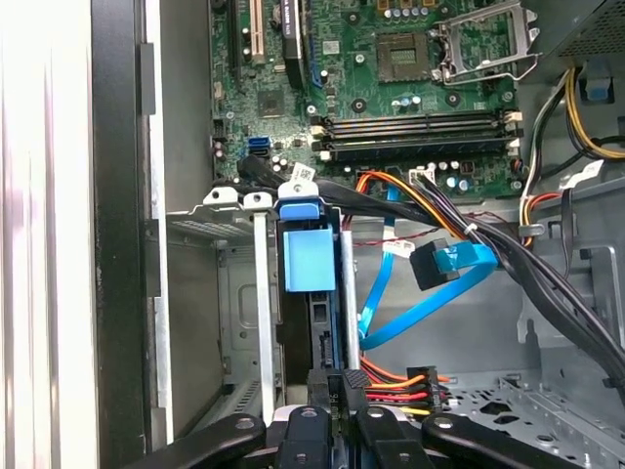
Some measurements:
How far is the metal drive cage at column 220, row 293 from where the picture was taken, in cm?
32.1 centimetres.
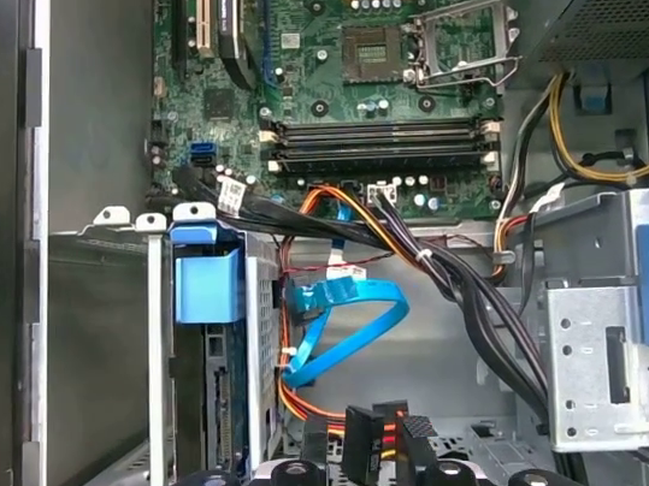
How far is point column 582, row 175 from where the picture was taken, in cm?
29.0 centimetres.
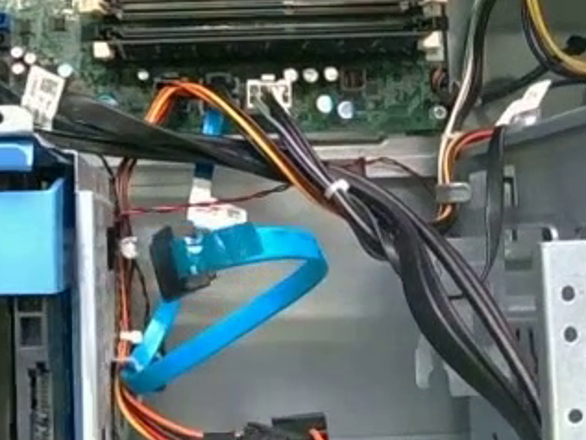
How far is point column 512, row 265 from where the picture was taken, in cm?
28.1 centimetres.
